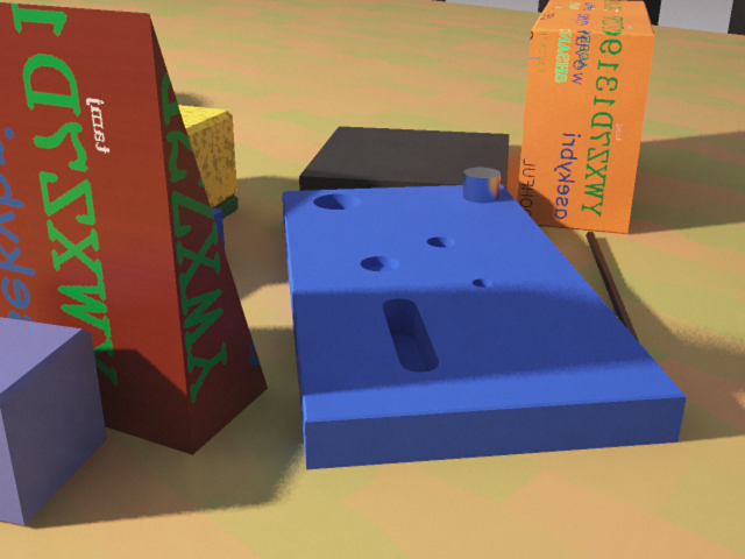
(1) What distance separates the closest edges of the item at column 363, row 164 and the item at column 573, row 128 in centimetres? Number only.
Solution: 0.6
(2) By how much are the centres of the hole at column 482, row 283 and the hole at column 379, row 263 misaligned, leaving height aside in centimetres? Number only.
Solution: 3.2
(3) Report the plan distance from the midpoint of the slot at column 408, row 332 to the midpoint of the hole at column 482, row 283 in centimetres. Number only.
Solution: 3.7
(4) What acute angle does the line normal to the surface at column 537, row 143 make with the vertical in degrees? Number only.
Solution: 90
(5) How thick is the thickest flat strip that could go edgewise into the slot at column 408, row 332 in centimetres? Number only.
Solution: 0.9
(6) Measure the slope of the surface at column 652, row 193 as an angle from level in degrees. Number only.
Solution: 0
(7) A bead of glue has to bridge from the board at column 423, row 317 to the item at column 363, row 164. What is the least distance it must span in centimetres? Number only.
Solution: 1.2
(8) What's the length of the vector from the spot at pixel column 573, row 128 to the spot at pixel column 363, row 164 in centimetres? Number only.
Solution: 9.8
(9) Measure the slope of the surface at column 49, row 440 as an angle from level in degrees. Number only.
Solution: 90
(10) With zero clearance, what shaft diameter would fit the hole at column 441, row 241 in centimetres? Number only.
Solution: 0.9
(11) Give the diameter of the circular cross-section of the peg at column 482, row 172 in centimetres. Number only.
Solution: 1.3
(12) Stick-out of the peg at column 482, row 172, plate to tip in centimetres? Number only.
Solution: 0.9
